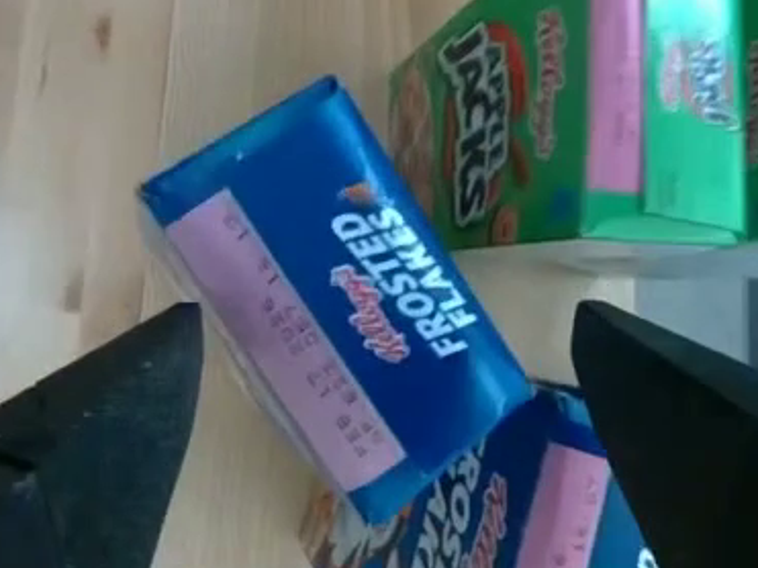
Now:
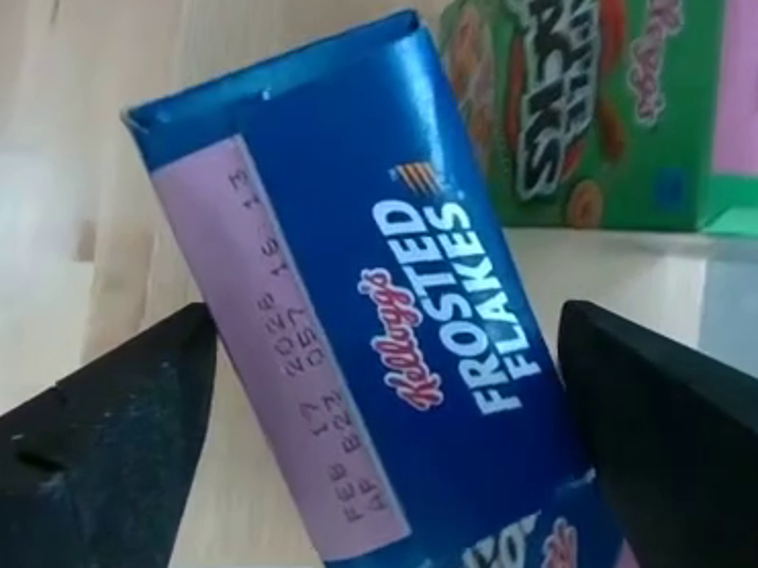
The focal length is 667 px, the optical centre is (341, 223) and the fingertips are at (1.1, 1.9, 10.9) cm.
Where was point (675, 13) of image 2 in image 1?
[558, 72]
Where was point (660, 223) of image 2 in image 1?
[557, 234]
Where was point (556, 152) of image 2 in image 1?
[483, 185]
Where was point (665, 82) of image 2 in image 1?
[555, 125]
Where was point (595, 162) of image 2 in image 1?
[510, 190]
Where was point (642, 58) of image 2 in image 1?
[539, 107]
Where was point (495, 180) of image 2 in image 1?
[438, 211]
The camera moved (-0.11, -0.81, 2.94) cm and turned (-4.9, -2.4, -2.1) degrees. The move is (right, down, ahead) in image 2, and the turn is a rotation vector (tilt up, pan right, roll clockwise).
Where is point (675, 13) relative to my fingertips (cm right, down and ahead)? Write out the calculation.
Match in image 1: (558, 72)
Lens distortion: small
With the camera's turn undone = (558, 72) rotated by (4.9, 2.4, 2.1) degrees = (602, 17)
Parallax in x = 602 − 675 = -73 px
Pixels from centre = 602 − 341 = 261 px
Depth = (focal length × move right − pixels from centre × move ahead) ÷ parallax = (667 × (-0.11) − 261 × 2.94) ÷ (-73) = (-73.37 − 767.34) ÷ (-73) = -840.71 ÷ (-73) = 11.5 cm
Right of the camera = (x − centre x) × depth ÷ focal length = (675 − 341) × 11.5 ÷ 667 = 5.8 cm
Down from the camera = (y − centre y) × depth ÷ focal length = (13 − 223) × 11.5 ÷ 667 = -3.6 cm
Offset = (right, down, depth) − fingertips = (5.8, -3.6, 11.5) − (1.1, 1.9, 10.9) = (4.7, -5.5, 0.6) cm
Between the fingers? no
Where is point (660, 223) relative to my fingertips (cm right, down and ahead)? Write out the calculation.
Match in image 1: (557, 234)
Lens distortion: small
With the camera's turn undone = (557, 234) rotated by (4.9, 2.4, 2.1) degrees = (589, 185)
Parallax in x = 589 − 660 = -71 px
Pixels from centre = 589 − 341 = 248 px
Depth = (focal length × move right − pixels from centre × move ahead) ÷ parallax = (667 × (-0.11) − 248 × 2.94) ÷ (-71) = (-73.37 − 729.12) ÷ (-71) = -802.49 ÷ (-71) = 11.3 cm
Right of the camera = (x − centre x) × depth ÷ focal length = (660 − 341) × 11.3 ÷ 667 = 5.4 cm
Down from the camera = (y − centre y) × depth ÷ focal length = (223 − 223) × 11.3 ÷ 667 = 0.0 cm
Offset = (right, down, depth) − fingertips = (5.4, 0.0, 11.3) − (1.1, 1.9, 10.9) = (4.3, -1.9, 0.4) cm
Between the fingers? maybe
